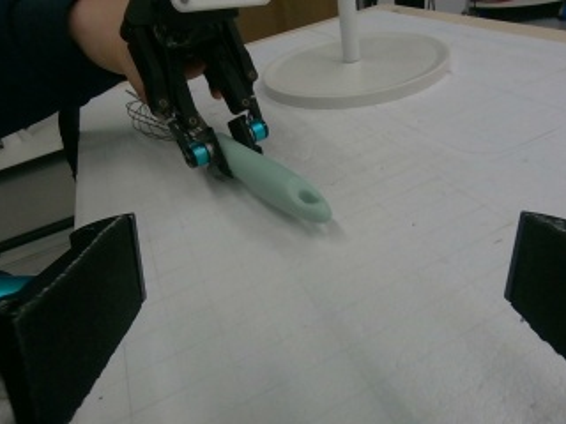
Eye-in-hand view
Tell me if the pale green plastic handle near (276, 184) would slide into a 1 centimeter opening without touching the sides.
No.
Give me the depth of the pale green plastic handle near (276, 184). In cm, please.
23.8 centimeters.
